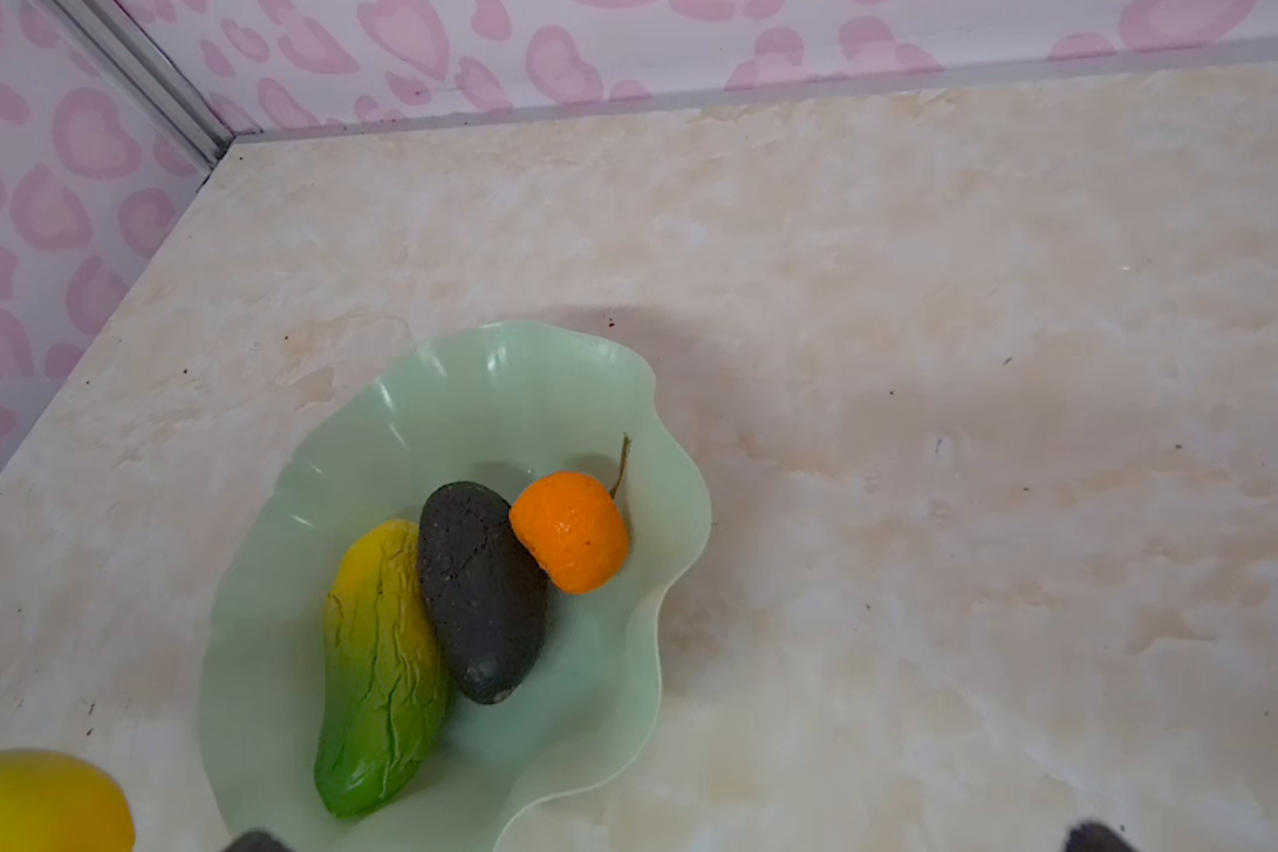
If fog creeps into the image from the top edge, which of the orange-yellow fruit located at x=567, y=517 or the yellow-green fruit located at x=387, y=673 is swallowed first?
Answer: the orange-yellow fruit
If the bowl located at x=504, y=404 and the yellow-green fruit located at x=387, y=673 were each packed in a box cut exactly to size, which box would the bowl located at x=504, y=404 go into, the smaller box or the bigger box?
Answer: the bigger box
Shooting from very close at one fixed distance, which of the dark oval fruit located at x=480, y=576 or the bowl located at x=504, y=404 would need fewer photos stitched together to cover all of it?
Answer: the dark oval fruit
